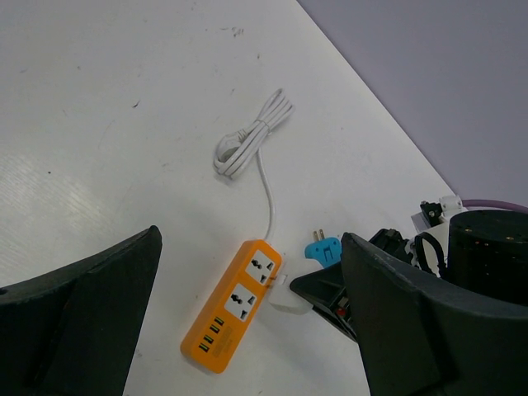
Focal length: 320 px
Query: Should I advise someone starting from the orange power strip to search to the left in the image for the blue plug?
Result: no
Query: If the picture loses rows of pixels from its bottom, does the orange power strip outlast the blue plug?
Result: no
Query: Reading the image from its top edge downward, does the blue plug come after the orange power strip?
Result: no
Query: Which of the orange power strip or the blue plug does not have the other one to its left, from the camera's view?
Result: the orange power strip
